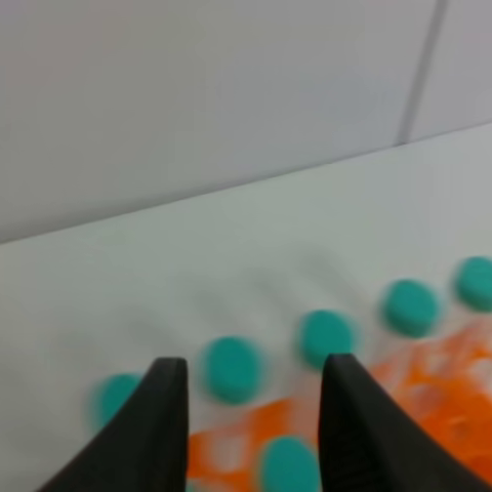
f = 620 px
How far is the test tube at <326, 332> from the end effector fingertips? roughly 3.7 in
